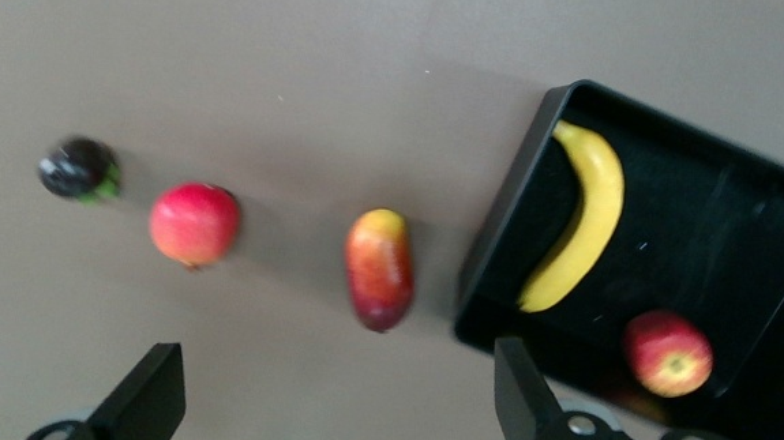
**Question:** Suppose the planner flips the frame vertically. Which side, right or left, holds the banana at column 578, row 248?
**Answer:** right

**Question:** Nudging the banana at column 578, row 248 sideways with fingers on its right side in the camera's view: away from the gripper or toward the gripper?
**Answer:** toward the gripper

